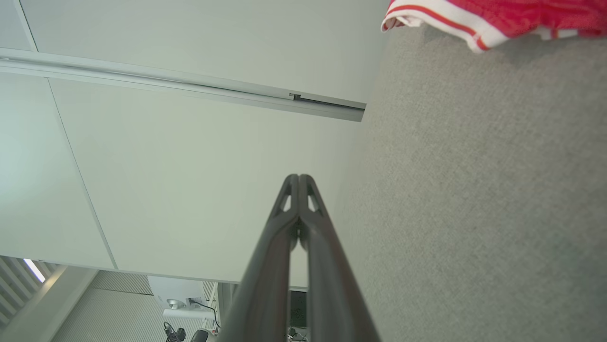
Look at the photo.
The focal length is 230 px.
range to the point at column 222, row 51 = 65.0 centimetres
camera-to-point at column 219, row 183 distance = 90.2 centimetres
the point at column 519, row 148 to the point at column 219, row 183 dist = 89.1 centimetres
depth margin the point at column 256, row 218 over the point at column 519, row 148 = 87.5 centimetres
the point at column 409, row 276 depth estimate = 22.6 centimetres
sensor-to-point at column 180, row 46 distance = 64.1 centimetres
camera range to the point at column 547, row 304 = 11.8 centimetres
